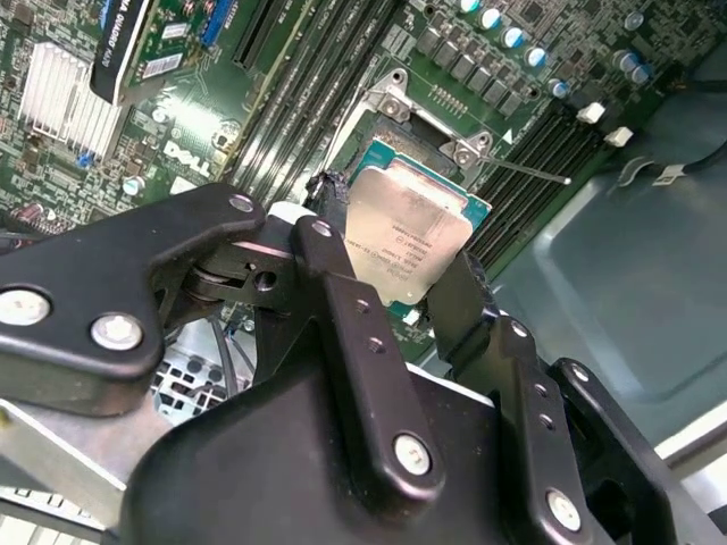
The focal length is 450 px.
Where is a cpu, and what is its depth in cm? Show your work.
Pixel: (415, 224)
Endpoints: (348, 199), (450, 262)
Apparent span = √((450 − 348)² + (262 − 199)²) = 120 px
Physical span ≈ 4.2 cm
Distance from the camera = focal length × physical span ÷ apparent span = 450 × 4.2 ÷ 120 = 15.8 cm
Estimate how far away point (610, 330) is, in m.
0.191
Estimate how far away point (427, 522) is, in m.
0.063
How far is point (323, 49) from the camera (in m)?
0.216
